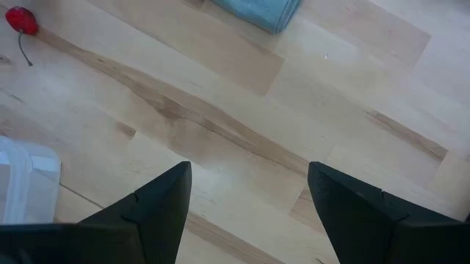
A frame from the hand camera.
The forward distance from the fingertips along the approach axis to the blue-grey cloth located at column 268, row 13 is 14.2 cm.
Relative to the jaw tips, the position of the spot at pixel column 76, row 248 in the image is lower.
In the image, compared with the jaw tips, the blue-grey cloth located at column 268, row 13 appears higher.
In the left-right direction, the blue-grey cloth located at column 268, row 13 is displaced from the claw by 2.0 cm to the right.
